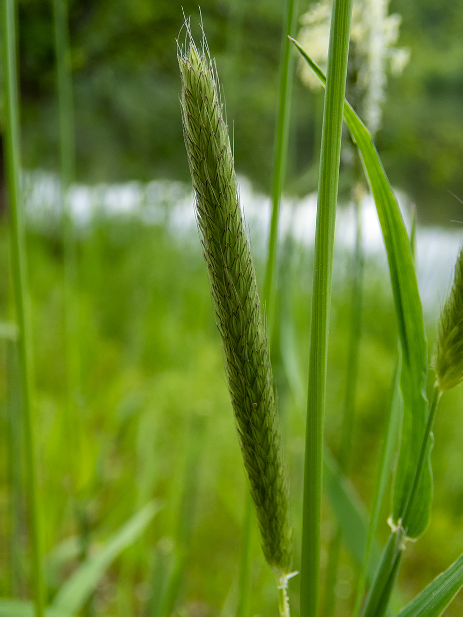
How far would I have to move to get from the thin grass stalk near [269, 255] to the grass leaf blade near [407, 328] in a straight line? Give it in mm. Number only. 29
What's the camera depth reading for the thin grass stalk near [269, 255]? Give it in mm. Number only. 119
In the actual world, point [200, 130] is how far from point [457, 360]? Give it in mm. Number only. 45
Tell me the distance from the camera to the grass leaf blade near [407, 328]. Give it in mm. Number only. 100
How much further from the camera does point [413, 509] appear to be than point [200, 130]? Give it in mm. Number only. 23
